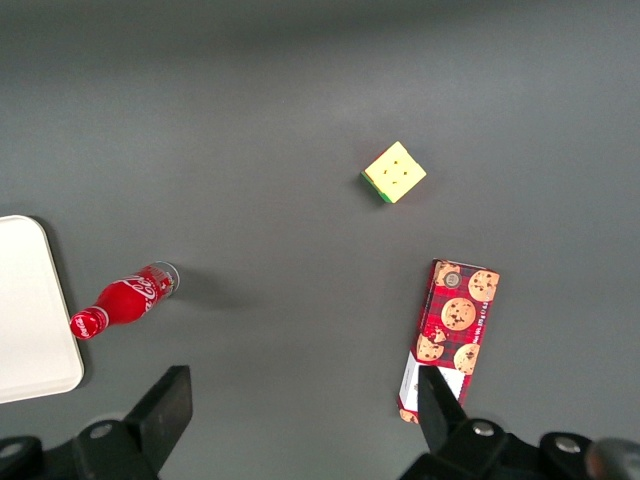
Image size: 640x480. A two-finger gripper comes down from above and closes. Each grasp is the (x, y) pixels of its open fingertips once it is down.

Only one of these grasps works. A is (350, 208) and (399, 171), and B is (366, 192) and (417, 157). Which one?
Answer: B

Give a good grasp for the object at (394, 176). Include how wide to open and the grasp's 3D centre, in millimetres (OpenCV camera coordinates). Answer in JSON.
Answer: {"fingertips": [[368, 193], [412, 154]], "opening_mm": 79, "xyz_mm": [88, -90, 519]}

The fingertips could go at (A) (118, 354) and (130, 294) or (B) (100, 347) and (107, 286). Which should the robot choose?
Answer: B

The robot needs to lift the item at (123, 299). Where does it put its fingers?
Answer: [[67, 303], [135, 324]]

